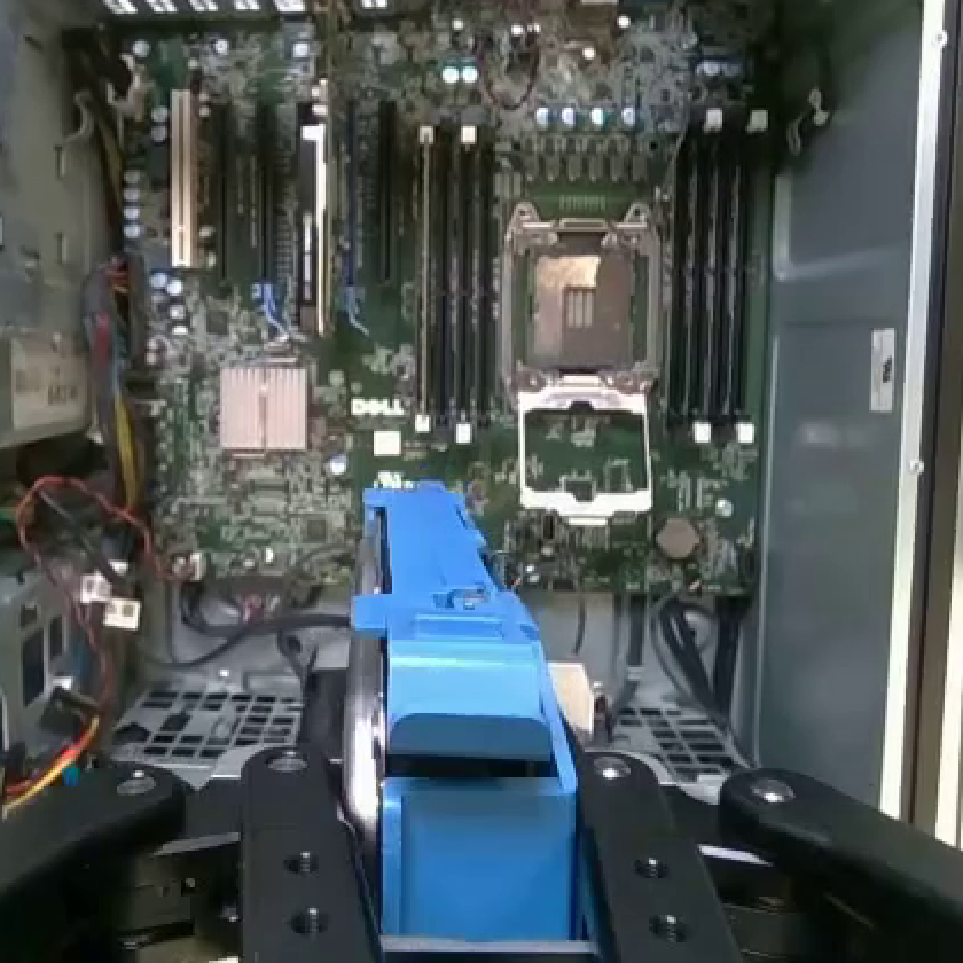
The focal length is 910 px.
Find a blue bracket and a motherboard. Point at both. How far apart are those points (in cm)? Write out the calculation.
Blue bracket: at (480, 854), depth ≈ 10.2 cm
Motherboard: at (450, 246), depth ≈ 45.3 cm
Difference across the image ≈ 14.4 cm
Depth difference = 45.3 - 10.2 = 35.1 cm
Total distance = √(difference across the image² + depth difference²) = √(14.4² + 35.1²) = 37.9 cm
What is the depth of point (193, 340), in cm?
47.0
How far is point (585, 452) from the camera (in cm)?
46.2
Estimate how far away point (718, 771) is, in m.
0.405
